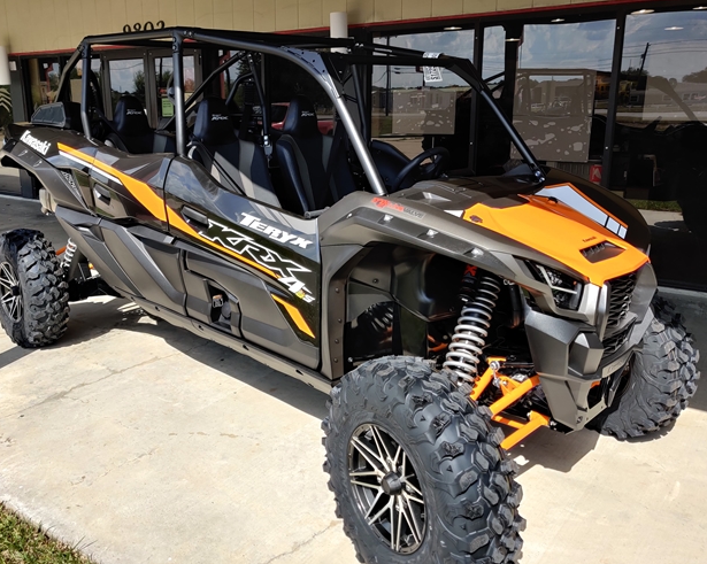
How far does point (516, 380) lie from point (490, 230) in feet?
2.41

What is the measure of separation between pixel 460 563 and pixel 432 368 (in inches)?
27.0

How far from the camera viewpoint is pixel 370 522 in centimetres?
251

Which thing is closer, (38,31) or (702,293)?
(702,293)

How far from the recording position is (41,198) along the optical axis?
4.85m

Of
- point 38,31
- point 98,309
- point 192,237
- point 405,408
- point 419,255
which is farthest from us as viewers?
point 38,31

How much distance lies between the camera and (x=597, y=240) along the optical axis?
104 inches

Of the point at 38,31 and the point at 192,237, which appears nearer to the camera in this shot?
the point at 192,237

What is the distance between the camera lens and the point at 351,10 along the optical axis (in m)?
7.47

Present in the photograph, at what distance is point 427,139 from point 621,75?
2104mm

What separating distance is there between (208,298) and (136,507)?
116cm

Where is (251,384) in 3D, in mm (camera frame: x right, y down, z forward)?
(-615, 615, 4167)

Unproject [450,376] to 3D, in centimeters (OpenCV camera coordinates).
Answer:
(36, 35, 257)

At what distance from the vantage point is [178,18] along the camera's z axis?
29.7 ft

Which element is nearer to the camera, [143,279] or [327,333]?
[327,333]

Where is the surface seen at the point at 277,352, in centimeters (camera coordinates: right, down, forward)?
(-37, 34, 337)

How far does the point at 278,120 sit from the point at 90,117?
3.66 m

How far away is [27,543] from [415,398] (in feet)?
5.43

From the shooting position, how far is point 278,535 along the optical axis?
2.76m

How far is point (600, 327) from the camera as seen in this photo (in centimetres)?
240

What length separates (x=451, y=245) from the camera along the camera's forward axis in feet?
8.01

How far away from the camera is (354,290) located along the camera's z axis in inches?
117

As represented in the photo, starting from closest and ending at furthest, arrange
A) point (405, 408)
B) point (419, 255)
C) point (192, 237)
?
point (405, 408) → point (419, 255) → point (192, 237)
